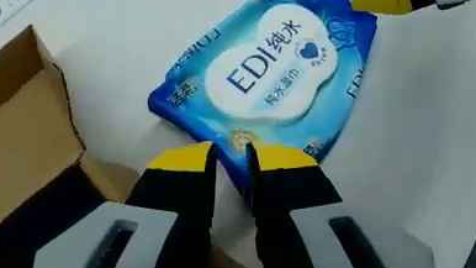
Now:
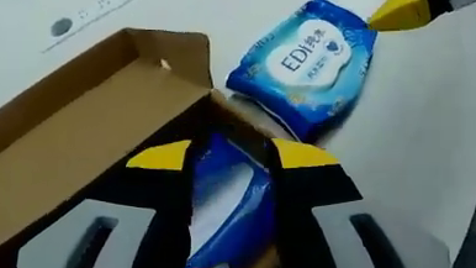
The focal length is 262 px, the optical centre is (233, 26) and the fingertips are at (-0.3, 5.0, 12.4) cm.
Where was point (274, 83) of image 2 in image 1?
[213, 113]
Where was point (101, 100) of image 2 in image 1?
[11, 119]
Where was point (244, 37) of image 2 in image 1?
[189, 28]
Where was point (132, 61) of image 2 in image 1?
[37, 72]
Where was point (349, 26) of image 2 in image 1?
[336, 16]
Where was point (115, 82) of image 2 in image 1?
[22, 97]
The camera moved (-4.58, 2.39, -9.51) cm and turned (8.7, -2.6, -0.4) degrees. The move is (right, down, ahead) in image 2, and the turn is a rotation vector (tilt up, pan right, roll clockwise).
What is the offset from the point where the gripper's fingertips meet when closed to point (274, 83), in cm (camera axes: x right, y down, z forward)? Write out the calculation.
In image 1: (213, 113)
Lens distortion: small
Without the rotation = (213, 113) rotated by (-8.7, 2.6, 0.4) degrees = (223, 159)
Parallax in y = 159 - 83 = 76 px
Pixels from centre = 159 - 26 = 133 px
Depth = (focal length × move down - pixels from centre × move ahead) / parallax = (262 × 2.39 - 133 × (-9.51)) / 76 = (626.18 - (-1264.83)) / 76 = 1891.01 / 76 = 24.9 cm
Right of the camera = (x - centre x) × depth / focal length = (274 - 233) × 24.9 / 262 = 3.9 cm
Down from the camera = (y - centre y) × depth / focal length = (83 - 26) × 24.9 / 262 = 5.4 cm
From the fingertips = (right, down, depth) - fingertips = (3.9, 5.4, 24.9) - (-0.3, 5.0, 12.4) = (4.2, 0.4, 12.5) cm
Between the fingers? no
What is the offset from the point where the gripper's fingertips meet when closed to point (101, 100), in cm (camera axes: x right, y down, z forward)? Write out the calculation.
In image 1: (11, 119)
Lens distortion: too large to triangulate
Depth by eye ≈ 22.0 cm
Right of the camera ≈ -12.6 cm
Down from the camera ≈ 7.0 cm
From the fingertips = (right, down, depth) - fingertips = (-12.6, 7.0, 22.0) - (-0.3, 5.0, 12.4) = (-12.3, 2.0, 9.6) cm
Between the fingers? no
